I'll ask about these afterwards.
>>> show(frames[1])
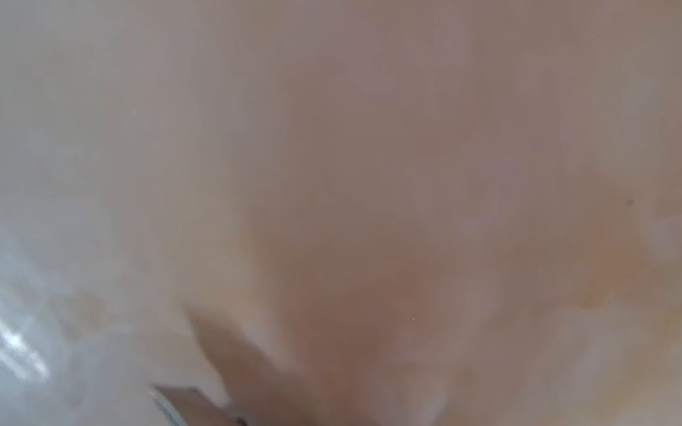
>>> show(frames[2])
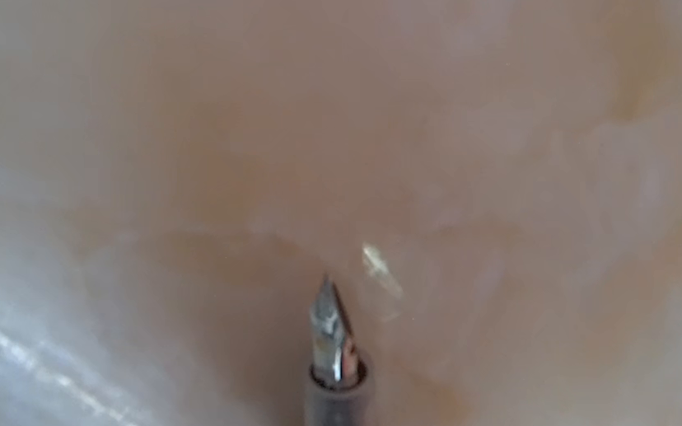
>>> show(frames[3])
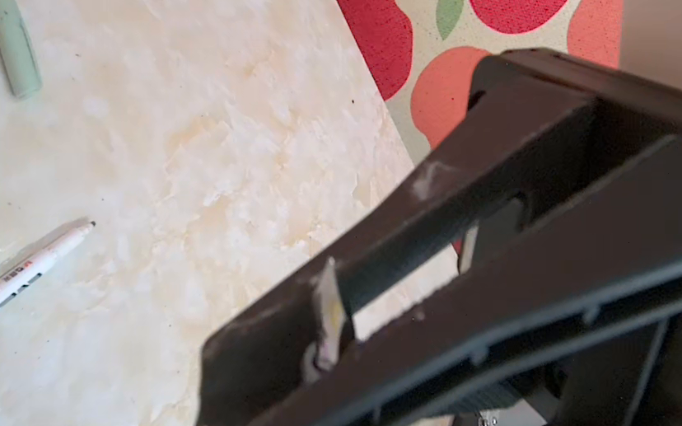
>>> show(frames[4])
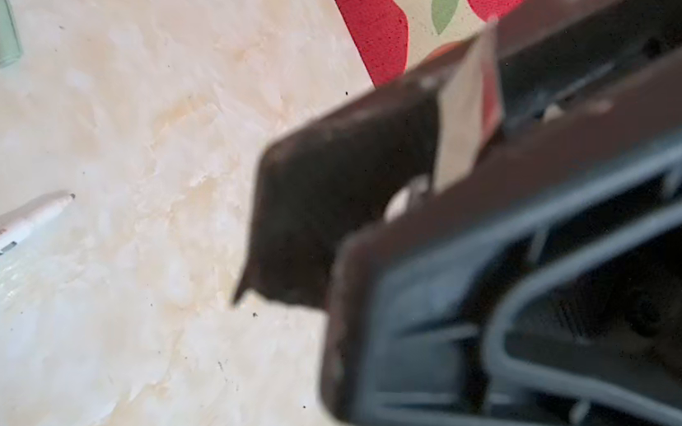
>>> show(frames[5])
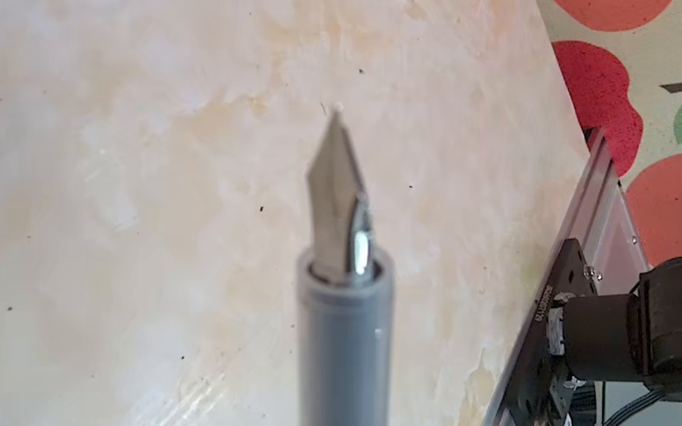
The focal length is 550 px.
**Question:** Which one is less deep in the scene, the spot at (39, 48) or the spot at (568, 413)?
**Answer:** The spot at (39, 48) sits closer.

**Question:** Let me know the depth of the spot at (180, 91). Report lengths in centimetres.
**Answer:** Close to 23.1 cm.

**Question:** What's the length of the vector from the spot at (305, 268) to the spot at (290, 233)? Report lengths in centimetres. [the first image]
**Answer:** I get 0.6 cm.

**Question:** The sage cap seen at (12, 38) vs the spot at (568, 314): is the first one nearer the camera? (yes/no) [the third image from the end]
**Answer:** no

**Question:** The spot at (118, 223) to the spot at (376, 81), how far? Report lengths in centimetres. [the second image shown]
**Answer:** Just about 3.5 cm.

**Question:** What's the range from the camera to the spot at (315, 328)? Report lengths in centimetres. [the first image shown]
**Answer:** I'd estimate 8.0 cm.

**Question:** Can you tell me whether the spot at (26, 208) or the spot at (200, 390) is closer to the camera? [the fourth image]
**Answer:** The spot at (26, 208) is closer.

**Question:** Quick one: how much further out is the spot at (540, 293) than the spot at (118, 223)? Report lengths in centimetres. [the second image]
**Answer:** 2.1 cm more distance.

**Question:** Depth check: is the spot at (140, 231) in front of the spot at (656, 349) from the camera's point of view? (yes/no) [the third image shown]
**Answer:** no

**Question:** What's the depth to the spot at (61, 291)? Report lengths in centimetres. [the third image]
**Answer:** Approximately 28.1 cm.

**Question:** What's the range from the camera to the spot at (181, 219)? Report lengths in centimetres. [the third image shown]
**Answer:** 35.7 cm from the camera.

